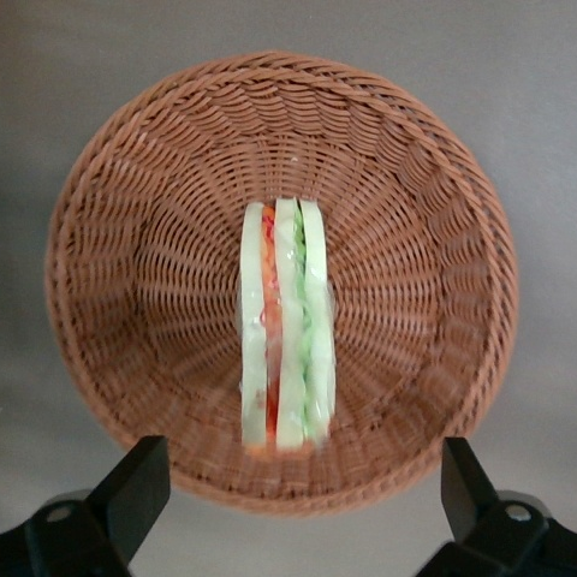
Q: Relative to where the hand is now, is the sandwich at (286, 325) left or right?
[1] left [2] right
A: 1
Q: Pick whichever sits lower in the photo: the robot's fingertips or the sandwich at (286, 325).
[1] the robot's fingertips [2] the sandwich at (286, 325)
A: 1
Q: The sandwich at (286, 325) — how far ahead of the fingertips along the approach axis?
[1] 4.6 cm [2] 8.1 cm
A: 2
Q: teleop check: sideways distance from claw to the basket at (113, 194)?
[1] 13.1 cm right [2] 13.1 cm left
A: 2
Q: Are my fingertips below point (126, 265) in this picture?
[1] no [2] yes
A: 2
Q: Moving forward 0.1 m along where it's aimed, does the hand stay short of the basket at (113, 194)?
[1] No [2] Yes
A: 2
